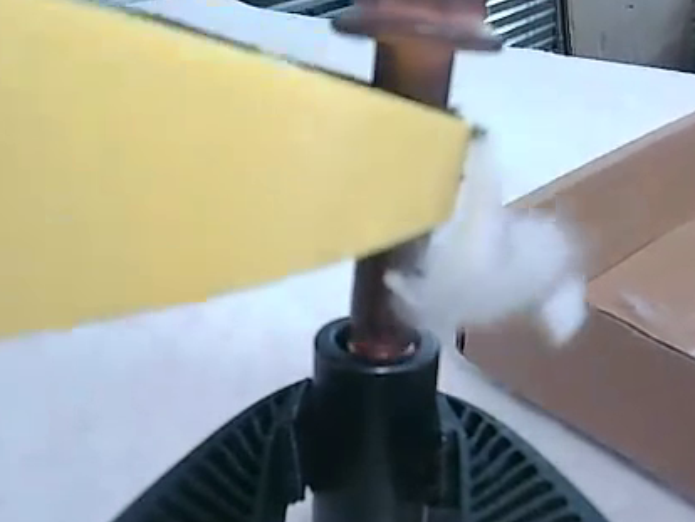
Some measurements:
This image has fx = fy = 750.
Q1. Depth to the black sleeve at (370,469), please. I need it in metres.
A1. 0.118 m

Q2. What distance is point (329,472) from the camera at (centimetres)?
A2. 12.2 cm

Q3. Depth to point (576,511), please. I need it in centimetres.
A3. 9.3 cm

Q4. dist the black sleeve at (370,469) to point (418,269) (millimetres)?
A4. 34 mm

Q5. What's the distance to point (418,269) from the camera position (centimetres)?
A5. 10.7 cm

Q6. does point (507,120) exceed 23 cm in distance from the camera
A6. Yep

